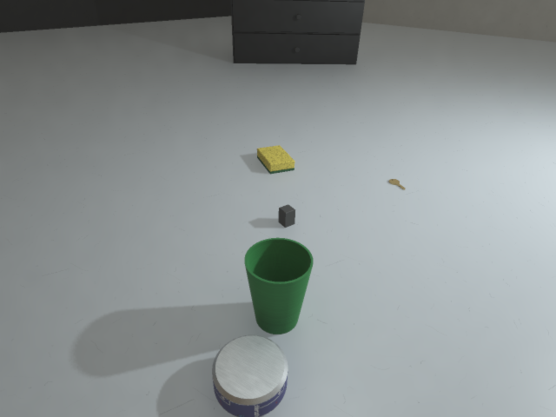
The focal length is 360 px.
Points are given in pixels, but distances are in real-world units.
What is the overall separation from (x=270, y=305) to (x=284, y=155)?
513 mm

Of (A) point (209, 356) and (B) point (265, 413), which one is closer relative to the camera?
(B) point (265, 413)

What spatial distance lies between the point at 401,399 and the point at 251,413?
171 millimetres

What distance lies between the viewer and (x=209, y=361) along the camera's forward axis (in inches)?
17.23

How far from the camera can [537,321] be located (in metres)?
0.501

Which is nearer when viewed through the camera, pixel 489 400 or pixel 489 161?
pixel 489 400

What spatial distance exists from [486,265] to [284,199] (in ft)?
1.286

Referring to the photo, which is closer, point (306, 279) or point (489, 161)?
point (306, 279)

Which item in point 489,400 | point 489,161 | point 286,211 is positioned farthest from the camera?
point 489,161

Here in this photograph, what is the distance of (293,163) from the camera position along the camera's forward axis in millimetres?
863

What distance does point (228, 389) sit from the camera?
14.68 inches

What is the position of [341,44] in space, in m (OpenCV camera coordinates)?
(0.340, -0.873, 1.896)

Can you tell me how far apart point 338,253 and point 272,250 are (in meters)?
0.178

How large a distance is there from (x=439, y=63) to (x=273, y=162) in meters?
1.678

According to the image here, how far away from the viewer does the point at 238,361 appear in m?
0.400

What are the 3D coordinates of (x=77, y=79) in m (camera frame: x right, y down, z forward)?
(-0.876, -0.565, 1.557)

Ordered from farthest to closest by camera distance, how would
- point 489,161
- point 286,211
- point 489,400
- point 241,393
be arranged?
point 489,161 → point 286,211 → point 489,400 → point 241,393

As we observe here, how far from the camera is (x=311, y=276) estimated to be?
566 millimetres

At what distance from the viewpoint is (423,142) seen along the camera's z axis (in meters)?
1.043

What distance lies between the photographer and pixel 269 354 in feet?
1.339

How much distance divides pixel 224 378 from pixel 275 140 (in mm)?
755

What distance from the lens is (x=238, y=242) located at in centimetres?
63.3

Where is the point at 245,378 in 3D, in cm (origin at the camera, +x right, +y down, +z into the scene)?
(-3.5, 18.3, 38.4)
